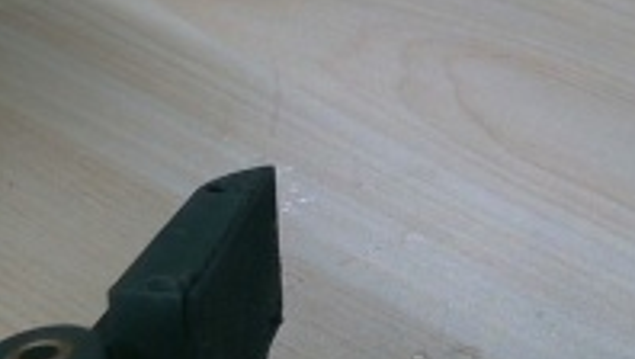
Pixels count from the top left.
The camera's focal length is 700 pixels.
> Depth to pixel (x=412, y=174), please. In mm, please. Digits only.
164
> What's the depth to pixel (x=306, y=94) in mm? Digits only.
182
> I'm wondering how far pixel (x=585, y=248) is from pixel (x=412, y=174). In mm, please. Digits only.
43
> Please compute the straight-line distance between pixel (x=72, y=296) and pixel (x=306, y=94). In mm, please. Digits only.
72
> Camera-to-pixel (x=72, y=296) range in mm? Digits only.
154
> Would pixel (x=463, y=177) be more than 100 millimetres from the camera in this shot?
yes
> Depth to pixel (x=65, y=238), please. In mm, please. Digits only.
163
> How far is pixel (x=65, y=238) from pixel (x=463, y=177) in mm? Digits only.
90
